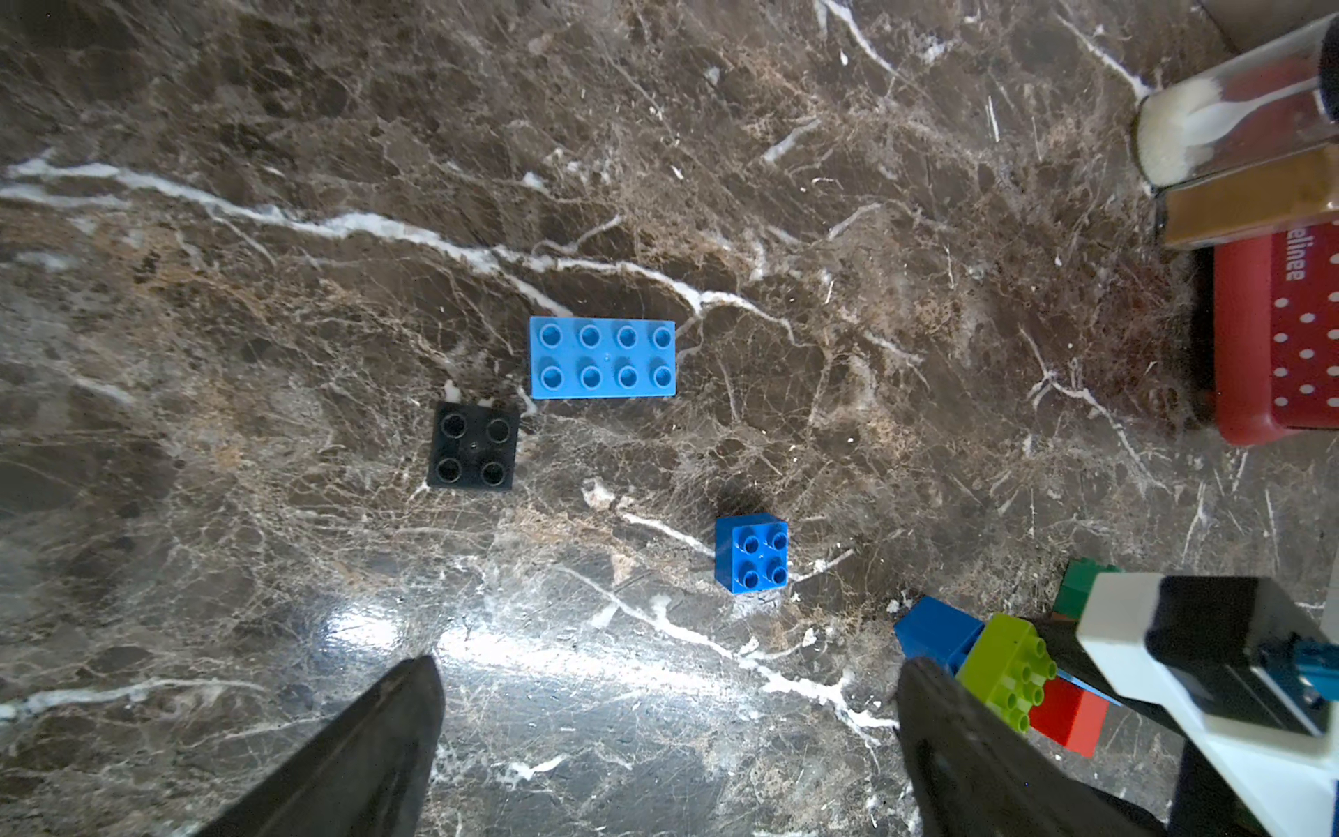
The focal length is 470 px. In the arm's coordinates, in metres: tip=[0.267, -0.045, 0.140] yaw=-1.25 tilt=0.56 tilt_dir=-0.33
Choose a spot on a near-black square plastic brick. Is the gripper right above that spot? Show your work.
Near-black square plastic brick: at (471, 460)
Going straight down, the gripper lands at: (563, 524)
Error right in the picture ~ -0.039 m
Error up in the picture ~ 0.032 m
Picture right, in the arm's axes = (cos(yaw), sin(yaw)) = (cos(-1.25), sin(-1.25)) = (0.315, -0.949)
Picture up, in the arm's axes = (-sin(yaw), cos(yaw)) = (0.949, 0.315)
Move = error right * picture right + error up * picture up = -0.039 * (0.315, -0.949) + 0.032 * (0.949, 0.315) = (0.018, 0.047) m
Target = tip + move = (0.267, -0.045) + (0.018, 0.047) = (0.285, 0.002) m
Length of the move = sqrt(0.018**2 + 0.047**2) = 0.050 m
Lined up (within 0.02 m)? 0.050 >= 0.02, so no
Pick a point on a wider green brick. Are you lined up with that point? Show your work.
Wider green brick: at (1006, 672)
Going straight down, the gripper lands at: (563, 524)
Error right in the picture ~ 0.214 m
Error up in the picture ~ -0.076 m
Picture right, in the arm's axes = (cos(yaw), sin(yaw)) = (cos(-1.25), sin(-1.25)) = (0.315, -0.949)
Picture up, in the arm's axes = (-sin(yaw), cos(yaw)) = (0.949, 0.315)
Move = error right * picture right + error up * picture up = 0.214 * (0.315, -0.949) + (-0.076) * (0.949, 0.315) = (-0.005, -0.227) m
Target = tip + move = (0.267, -0.045) + (-0.005, -0.227) = (0.262, -0.272) m
Length of the move = sqrt((-0.005)**2 + (-0.227)**2) = 0.227 m
Lined up (within 0.02 m)? 0.227 >= 0.02, so no
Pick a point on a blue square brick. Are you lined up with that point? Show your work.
Blue square brick: at (936, 632)
Going straight down, the gripper lands at: (563, 524)
Error right in the picture ~ 0.214 m
Error up in the picture ~ -0.073 m
Picture right, in the arm's axes = (cos(yaw), sin(yaw)) = (cos(-1.25), sin(-1.25)) = (0.315, -0.949)
Picture up, in the arm's axes = (-sin(yaw), cos(yaw)) = (0.949, 0.315)
Move = error right * picture right + error up * picture up = 0.214 * (0.315, -0.949) + (-0.073) * (0.949, 0.315) = (-0.002, -0.226) m
Target = tip + move = (0.267, -0.045) + (-0.002, -0.226) = (0.265, -0.271) m
Length of the move = sqrt((-0.002)**2 + (-0.226)**2) = 0.226 m
Lined up (within 0.02 m)? 0.226 >= 0.02, so no
